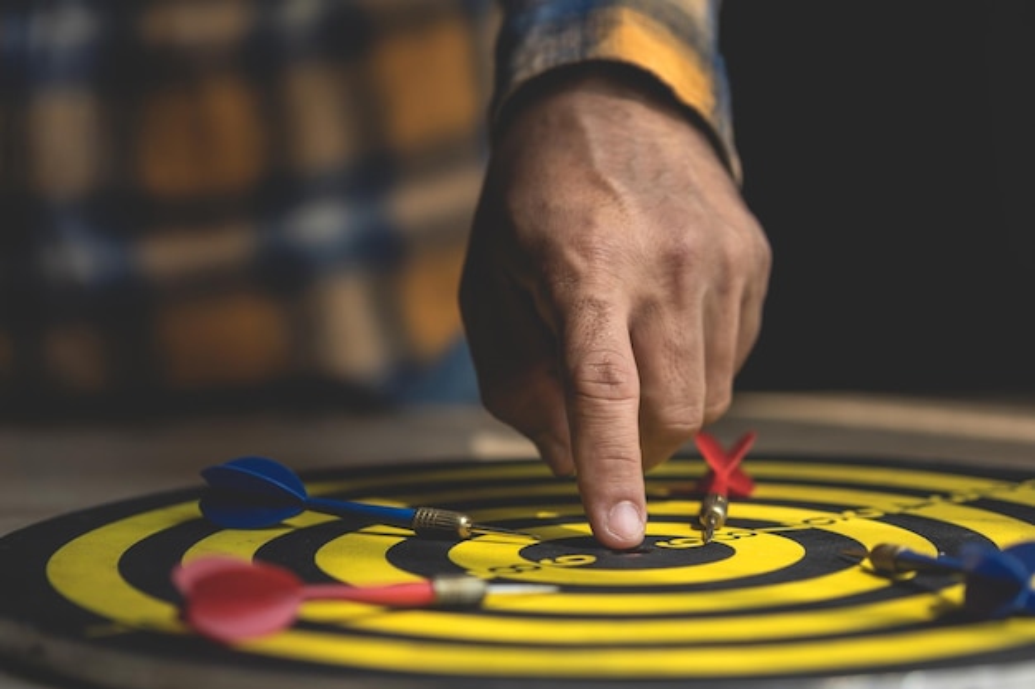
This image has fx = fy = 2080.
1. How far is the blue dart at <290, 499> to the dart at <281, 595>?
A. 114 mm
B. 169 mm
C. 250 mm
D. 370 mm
B. 169 mm
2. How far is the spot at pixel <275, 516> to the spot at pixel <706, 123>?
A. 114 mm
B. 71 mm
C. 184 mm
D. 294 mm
D. 294 mm
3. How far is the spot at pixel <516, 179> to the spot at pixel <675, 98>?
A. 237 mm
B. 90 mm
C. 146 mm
B. 90 mm
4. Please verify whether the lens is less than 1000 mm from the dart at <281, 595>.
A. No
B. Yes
B. Yes
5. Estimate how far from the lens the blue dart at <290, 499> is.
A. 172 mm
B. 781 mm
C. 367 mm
B. 781 mm
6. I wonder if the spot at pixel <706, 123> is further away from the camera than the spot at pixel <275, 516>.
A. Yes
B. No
A. Yes
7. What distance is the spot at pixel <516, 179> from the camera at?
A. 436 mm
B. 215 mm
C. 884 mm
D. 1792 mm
C. 884 mm
